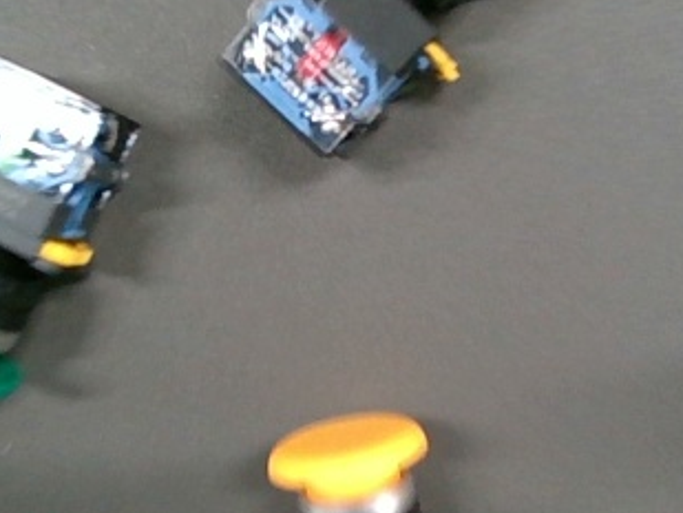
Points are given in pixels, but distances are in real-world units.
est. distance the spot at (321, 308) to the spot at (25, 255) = 73 mm
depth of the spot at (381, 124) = 220 mm
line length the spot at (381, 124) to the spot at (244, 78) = 41 mm
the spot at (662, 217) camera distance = 216 mm
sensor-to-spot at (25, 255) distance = 198 mm
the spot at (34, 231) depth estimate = 196 mm
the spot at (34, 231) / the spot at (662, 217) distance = 152 mm
